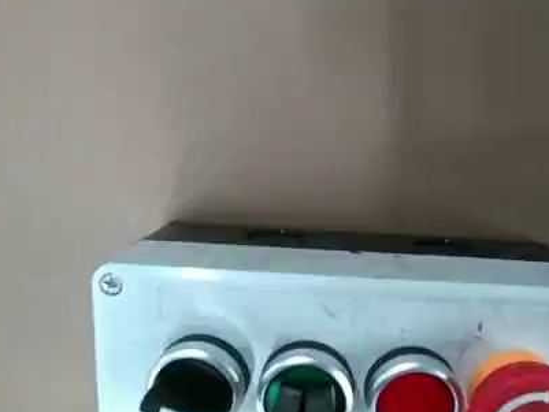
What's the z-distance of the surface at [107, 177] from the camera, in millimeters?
232 millimeters
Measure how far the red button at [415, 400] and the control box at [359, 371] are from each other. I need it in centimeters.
1.9 centimeters
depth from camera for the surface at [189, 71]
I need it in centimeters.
22.0 centimeters
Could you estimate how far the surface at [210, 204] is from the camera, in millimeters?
228 millimeters
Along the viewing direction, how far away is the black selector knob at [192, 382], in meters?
0.157 meters
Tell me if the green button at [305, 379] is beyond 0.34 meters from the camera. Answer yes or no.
No
